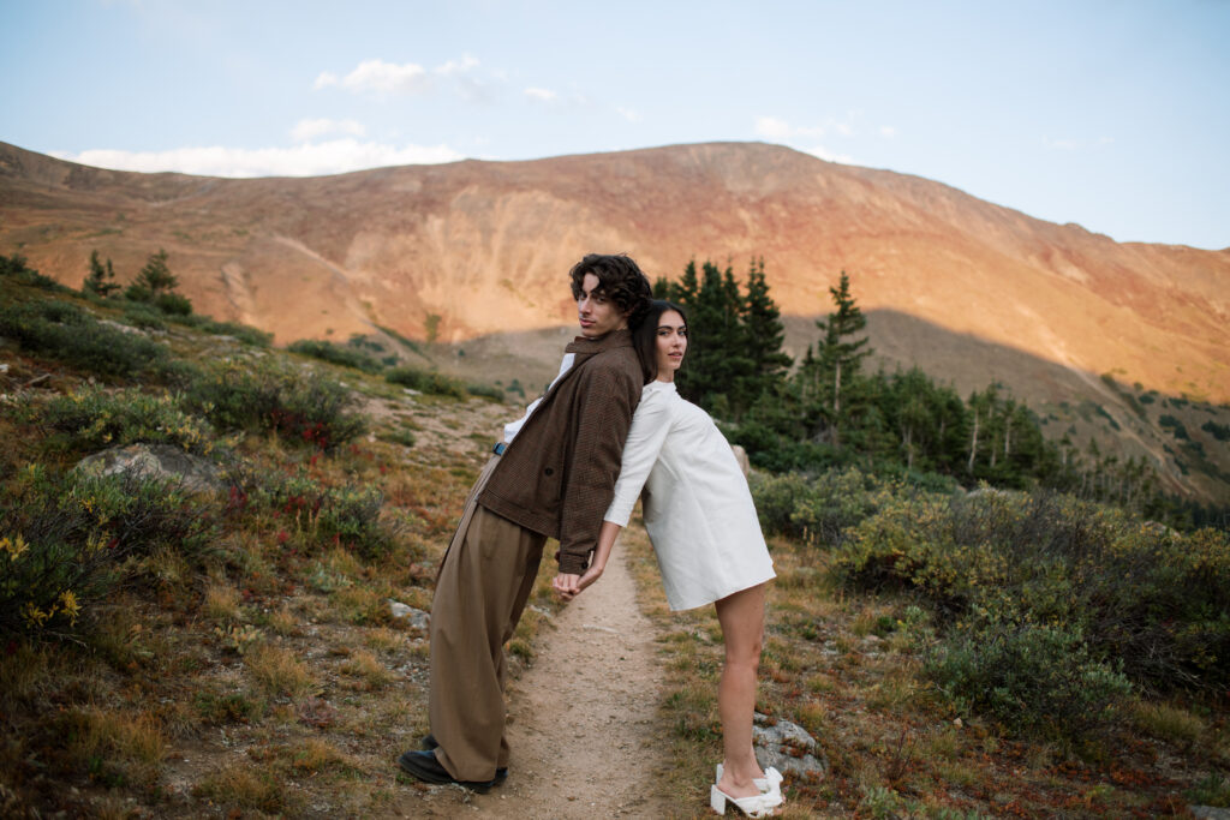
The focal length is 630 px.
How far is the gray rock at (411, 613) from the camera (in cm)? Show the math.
Endpoints: (389, 609), (428, 622)
True size ≈ 31.5 cm
Size in the image = √((428 − 389)² + (622 − 609)²) = 41 px
Depth = focal length × true size ÷ size in the image = 630 × 31.5 ÷ 41 = 484.0 cm
